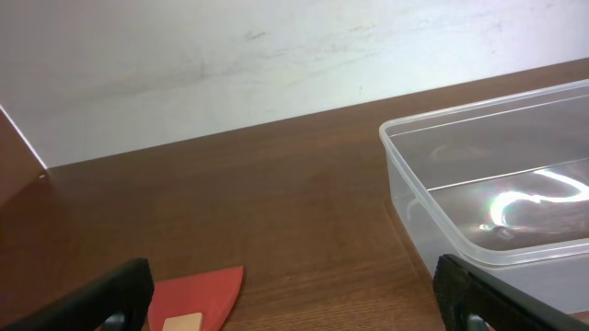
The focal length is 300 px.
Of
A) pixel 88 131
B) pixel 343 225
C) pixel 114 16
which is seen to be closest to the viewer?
pixel 343 225

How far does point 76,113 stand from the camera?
58.2 cm

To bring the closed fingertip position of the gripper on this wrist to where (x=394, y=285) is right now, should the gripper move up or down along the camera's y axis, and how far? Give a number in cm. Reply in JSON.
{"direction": "down", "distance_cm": 7.2}

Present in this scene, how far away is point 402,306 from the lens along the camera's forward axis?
0.247 m

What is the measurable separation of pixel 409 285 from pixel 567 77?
54.4 cm

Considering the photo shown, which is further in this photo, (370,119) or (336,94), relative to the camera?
(336,94)

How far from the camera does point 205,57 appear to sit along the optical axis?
21.53 inches

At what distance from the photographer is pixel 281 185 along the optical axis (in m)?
0.425

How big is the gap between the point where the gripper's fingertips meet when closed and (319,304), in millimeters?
190

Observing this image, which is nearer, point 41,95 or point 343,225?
point 343,225

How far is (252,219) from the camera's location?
1.231 feet

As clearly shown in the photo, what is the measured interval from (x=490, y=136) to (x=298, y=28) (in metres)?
0.365

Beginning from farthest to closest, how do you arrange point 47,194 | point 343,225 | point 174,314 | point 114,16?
point 47,194 > point 114,16 > point 343,225 > point 174,314

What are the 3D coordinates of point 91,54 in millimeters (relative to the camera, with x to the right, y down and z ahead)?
(-369, -202, 534)

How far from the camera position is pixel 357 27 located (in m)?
0.538

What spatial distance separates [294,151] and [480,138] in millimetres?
268

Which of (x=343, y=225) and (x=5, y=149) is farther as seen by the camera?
(x=5, y=149)

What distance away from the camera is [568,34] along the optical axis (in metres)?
0.570

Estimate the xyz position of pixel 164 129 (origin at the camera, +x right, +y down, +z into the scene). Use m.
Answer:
(-0.269, -0.076, 0.610)

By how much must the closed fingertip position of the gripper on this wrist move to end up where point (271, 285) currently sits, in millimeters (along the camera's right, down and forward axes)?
(-23, 82, 193)

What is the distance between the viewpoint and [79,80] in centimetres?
55.3

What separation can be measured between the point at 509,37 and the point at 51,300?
81.9cm

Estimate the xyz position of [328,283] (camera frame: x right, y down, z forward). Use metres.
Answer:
(0.030, 0.110, 0.278)

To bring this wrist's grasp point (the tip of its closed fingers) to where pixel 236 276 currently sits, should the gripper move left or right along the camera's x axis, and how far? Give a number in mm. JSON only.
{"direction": "left", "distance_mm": 58}

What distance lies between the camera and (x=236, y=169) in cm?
48.3

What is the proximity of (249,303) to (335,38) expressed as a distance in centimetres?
46.6

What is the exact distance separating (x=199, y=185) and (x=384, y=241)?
29.4 cm
